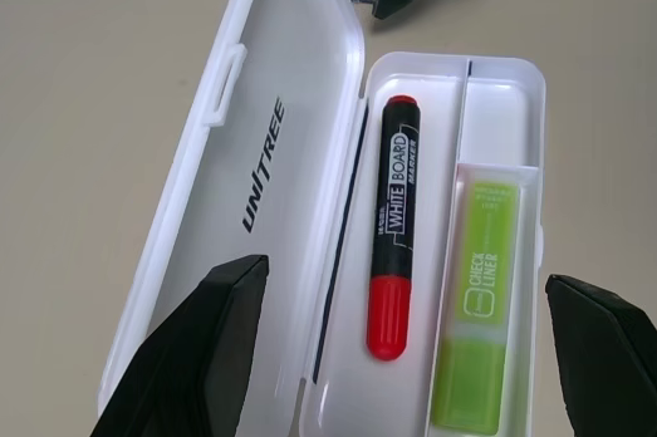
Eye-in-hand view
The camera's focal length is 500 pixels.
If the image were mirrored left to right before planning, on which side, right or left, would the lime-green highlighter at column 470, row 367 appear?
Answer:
left
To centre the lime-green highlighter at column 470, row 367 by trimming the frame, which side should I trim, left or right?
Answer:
left
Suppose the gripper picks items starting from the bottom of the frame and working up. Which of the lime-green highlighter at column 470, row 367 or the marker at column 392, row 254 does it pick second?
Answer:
the marker
